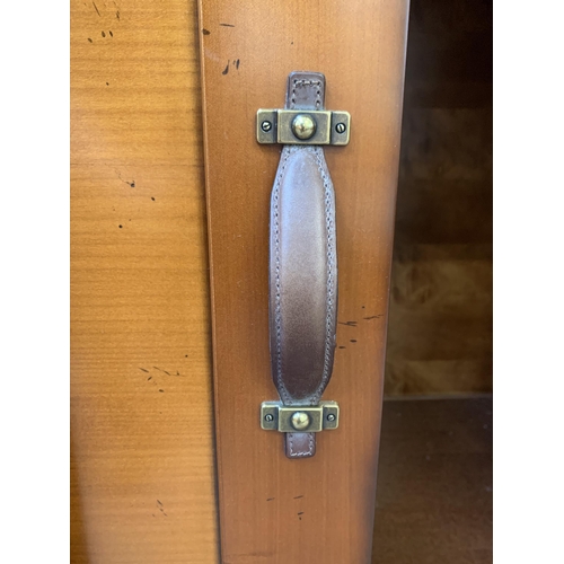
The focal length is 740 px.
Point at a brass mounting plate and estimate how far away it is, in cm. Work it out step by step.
Position in the image: (285, 135)
Edge pixels: (256, 125), (350, 128)
Span in the image = sqrt((350 - 256)**2 + (128 - 125)**2) = 94 px
True span ~ 5.4 cm
Distance = focal length * true span / span in the image = 740 * 5.4 / 94 = 42.5 cm
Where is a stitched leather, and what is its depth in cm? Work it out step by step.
Position in the image: (303, 269)
Edge pixels: (300, 455), (303, 72)
Span in the image = sqrt((303 - 300)**2 + (455 - 72)**2) = 383 px
True span ~ 21.6 cm
Distance = focal length * true span / span in the image = 740 * 21.6 / 383 = 41.7 cm
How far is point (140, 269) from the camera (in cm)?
45.4
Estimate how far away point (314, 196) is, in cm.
41.5
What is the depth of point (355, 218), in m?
0.441
